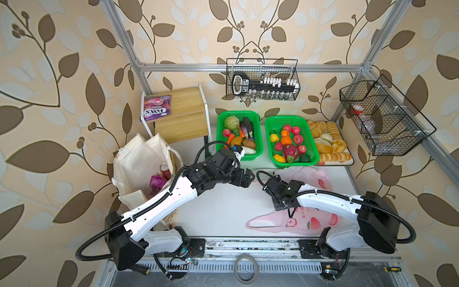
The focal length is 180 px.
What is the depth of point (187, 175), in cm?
50.1
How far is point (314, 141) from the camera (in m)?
1.046
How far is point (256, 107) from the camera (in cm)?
115.7
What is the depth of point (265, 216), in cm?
83.7
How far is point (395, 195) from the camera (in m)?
0.766
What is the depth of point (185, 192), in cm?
46.8
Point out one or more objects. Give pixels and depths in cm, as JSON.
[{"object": "green cabbage", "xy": [232, 122], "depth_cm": 111.7}, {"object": "orange tangerine", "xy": [286, 140], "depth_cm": 106.2}, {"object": "black wire side basket", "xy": [390, 125], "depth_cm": 73.8}, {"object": "yellow lemon", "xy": [274, 138], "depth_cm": 109.1}, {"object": "red apple", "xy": [298, 139], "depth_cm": 106.9}]
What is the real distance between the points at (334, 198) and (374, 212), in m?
0.105
